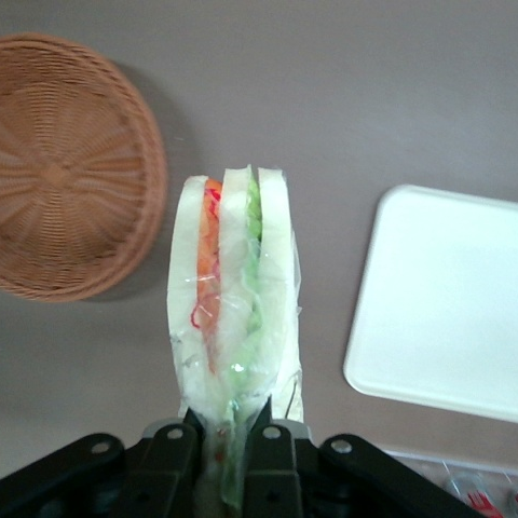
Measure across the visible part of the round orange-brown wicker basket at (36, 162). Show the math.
Actual size ≈ 29.0 cm
Edge pixels: (43, 35), (43, 300)
Size in the image = 300 - 35 = 265 px
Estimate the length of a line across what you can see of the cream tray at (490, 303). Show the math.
Actual size ≈ 26.9 cm
Edge pixels: (474, 413), (514, 203)
Size in the image = sqrt((514 - 474)^2 + (413 - 203)^2) = 214 px
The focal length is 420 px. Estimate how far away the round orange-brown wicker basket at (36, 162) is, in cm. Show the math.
Depth = focal length * actual size / size in the image = 420 * 29.0 / 265 = 46.0 cm
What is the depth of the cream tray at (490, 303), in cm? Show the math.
Depth = focal length * actual size / size in the image = 420 * 26.9 / 214 = 52.8 cm
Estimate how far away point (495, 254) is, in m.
0.497
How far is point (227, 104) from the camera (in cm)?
48.8
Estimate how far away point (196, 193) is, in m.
0.157
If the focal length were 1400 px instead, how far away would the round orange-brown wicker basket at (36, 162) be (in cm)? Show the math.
Depth = focal length * actual size / size in the image = 1400 * 29.0 / 265 = 153.2 cm
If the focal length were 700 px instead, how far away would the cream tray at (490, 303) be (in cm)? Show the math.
Depth = focal length * actual size / size in the image = 700 * 26.9 / 214 = 88.0 cm
